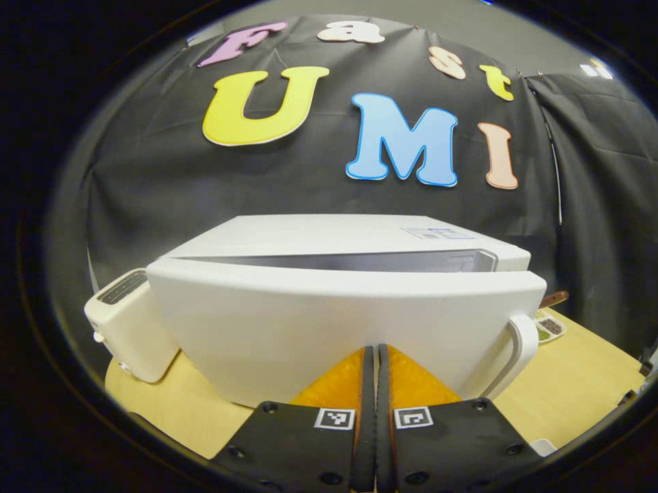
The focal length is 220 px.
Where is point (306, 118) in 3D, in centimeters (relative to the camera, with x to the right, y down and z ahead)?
(-8.0, -39.3, 50.5)

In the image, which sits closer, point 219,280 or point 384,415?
point 384,415

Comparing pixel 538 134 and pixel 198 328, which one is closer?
pixel 198 328

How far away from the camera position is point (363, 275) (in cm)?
13.6

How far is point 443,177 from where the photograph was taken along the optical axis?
58.0cm

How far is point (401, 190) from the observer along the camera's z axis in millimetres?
581

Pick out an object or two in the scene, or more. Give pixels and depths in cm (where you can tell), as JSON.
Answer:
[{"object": "curved white door handle", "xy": [521, 346], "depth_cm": 9.3}, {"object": "white toaster", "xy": [128, 329]}]

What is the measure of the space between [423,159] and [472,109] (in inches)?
14.79

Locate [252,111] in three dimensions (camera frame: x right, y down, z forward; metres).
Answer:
(-0.235, -0.416, 0.473)

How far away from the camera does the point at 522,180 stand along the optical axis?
1.963 ft

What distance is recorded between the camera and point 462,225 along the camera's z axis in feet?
2.02

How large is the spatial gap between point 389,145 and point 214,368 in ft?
2.16

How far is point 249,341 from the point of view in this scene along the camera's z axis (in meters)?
0.14

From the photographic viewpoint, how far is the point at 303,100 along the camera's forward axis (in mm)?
480

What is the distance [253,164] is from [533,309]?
62.2 centimetres

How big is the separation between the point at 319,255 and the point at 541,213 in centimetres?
105.7

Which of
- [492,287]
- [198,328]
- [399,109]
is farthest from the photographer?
[399,109]

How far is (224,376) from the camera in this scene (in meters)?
0.16
